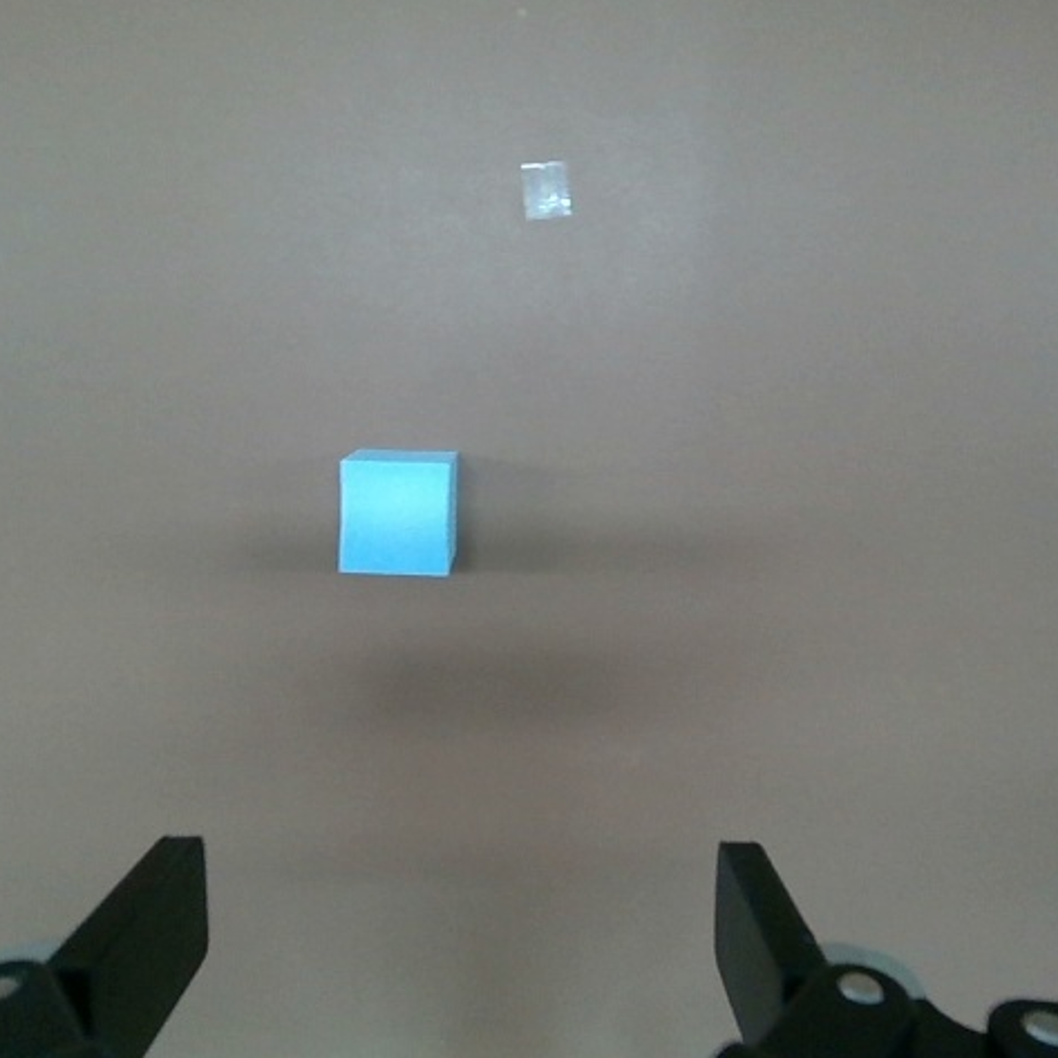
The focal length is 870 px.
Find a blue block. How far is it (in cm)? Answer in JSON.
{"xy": [401, 493], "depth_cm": 45.7}
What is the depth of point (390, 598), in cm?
52.9
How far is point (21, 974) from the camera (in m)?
0.11
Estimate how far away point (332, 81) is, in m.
0.47
